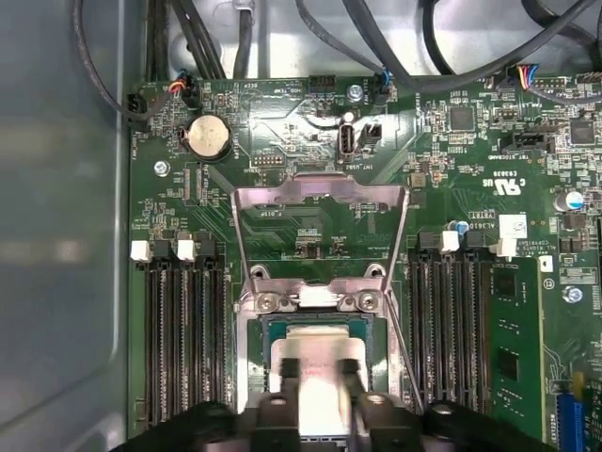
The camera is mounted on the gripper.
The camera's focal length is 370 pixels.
[INFO] sensor-to-point <478, 319> distance: 17 centimetres
[INFO] nearer the camera, point <71, 433> or point <476, 137>: point <71, 433>
[INFO] point <426, 327> depth value: 17 centimetres
[INFO] Euclidean distance point <478, 319> to point <218, 246>: 13 centimetres
[INFO] depth of point <247, 357>: 17 centimetres
[INFO] distance from camera to point <594, 102>: 17 centimetres
[INFO] point <218, 246> depth (from camera): 18 centimetres
